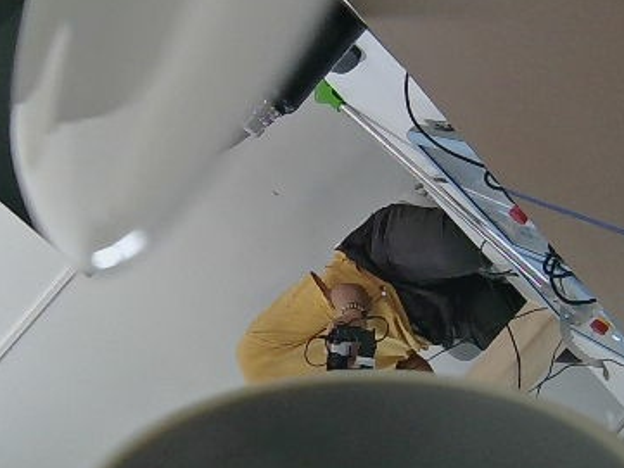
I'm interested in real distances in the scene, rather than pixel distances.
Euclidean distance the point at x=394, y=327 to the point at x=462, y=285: 21 cm
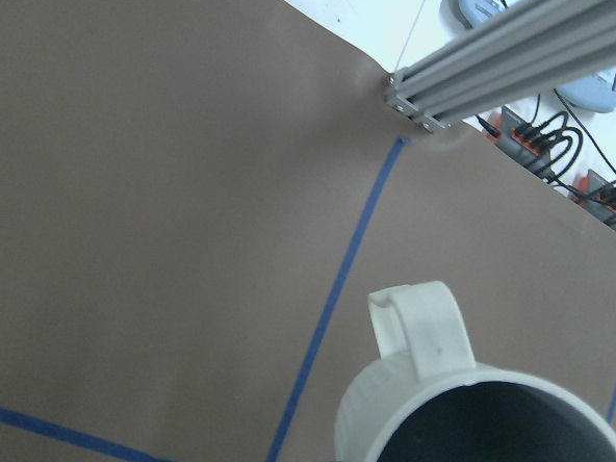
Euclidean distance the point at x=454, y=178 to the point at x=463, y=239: 7 cm
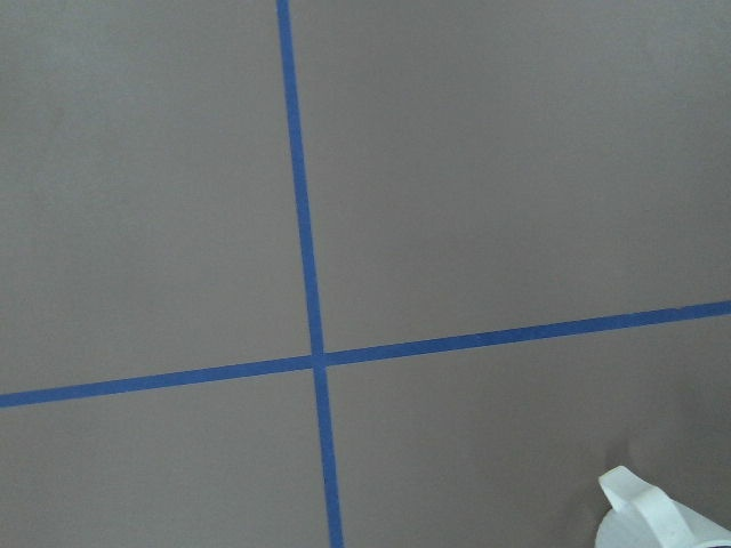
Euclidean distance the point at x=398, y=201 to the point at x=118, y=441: 28 cm
